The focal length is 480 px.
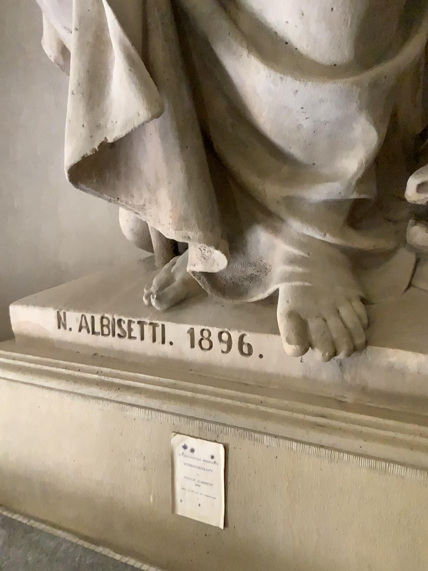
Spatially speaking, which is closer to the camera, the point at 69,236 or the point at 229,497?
the point at 229,497

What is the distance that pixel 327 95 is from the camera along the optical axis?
2.98 feet

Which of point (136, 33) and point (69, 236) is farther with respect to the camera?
point (69, 236)

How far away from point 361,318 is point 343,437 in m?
0.25

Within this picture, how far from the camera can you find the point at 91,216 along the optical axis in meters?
2.29

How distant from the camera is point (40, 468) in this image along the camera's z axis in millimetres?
1391

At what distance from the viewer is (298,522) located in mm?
1037

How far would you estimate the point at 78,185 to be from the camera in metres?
1.12

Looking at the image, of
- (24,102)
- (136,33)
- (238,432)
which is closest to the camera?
(136,33)

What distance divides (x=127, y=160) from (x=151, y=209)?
130mm

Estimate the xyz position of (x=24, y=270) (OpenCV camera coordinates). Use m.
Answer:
(-0.91, -0.07, 2.28)

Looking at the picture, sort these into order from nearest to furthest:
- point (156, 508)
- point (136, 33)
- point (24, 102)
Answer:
point (136, 33) → point (156, 508) → point (24, 102)

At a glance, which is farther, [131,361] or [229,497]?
[131,361]

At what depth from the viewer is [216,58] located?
0.99 metres

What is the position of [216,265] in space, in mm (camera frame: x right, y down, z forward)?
(3, -43, 1117)

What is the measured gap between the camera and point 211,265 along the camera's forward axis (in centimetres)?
112

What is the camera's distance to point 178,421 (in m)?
1.15

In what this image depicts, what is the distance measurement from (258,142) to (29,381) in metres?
0.92

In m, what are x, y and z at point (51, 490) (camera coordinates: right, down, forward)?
(-0.47, 0.60, 1.38)

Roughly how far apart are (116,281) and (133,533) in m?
0.70

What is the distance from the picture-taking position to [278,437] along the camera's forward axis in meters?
1.03

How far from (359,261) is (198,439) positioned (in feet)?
1.92

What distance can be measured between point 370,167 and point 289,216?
0.67 ft
